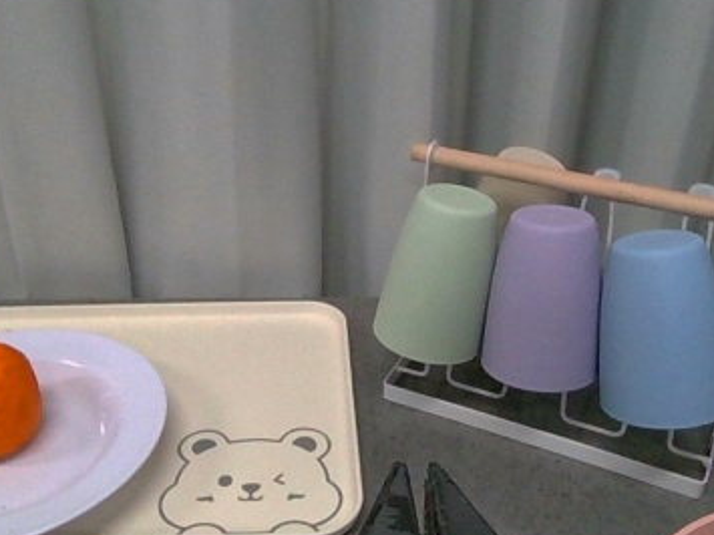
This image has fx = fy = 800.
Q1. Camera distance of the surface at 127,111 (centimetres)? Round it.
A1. 66cm

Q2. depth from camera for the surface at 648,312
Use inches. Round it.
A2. 19in

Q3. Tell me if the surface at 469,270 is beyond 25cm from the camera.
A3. yes

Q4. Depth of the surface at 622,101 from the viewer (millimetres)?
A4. 706mm

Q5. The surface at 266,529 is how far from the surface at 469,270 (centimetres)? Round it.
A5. 21cm

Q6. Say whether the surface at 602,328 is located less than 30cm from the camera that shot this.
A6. no

